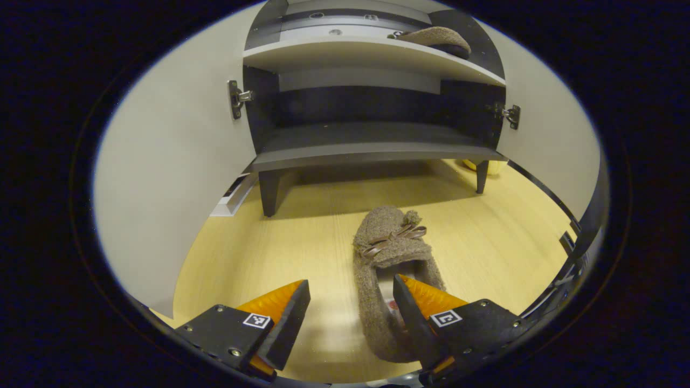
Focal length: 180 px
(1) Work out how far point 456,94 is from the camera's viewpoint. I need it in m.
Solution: 0.316 m, roughly.
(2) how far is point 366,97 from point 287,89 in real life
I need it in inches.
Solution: Approximately 7.8 in.
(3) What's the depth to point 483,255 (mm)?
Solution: Looks like 210 mm.
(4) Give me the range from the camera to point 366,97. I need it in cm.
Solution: Depth: 37.4 cm.
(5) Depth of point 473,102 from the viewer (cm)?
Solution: Somewhere near 26.9 cm.
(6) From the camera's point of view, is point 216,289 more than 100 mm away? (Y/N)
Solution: Y
